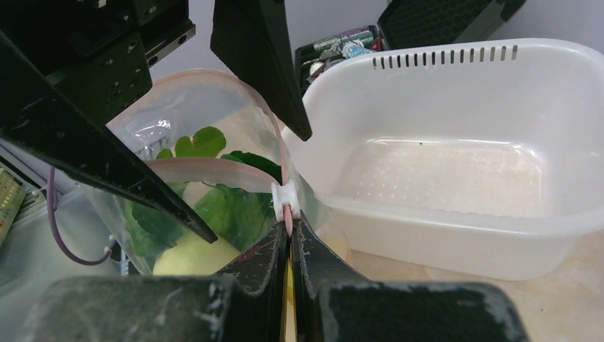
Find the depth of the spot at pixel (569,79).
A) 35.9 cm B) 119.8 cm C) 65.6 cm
A)
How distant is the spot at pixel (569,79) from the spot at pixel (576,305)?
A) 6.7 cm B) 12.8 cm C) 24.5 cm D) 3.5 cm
C)
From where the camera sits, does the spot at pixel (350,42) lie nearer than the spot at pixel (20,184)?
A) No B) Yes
B)
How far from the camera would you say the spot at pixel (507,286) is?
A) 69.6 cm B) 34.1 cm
B)
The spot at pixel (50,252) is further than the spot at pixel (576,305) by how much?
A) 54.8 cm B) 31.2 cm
B)
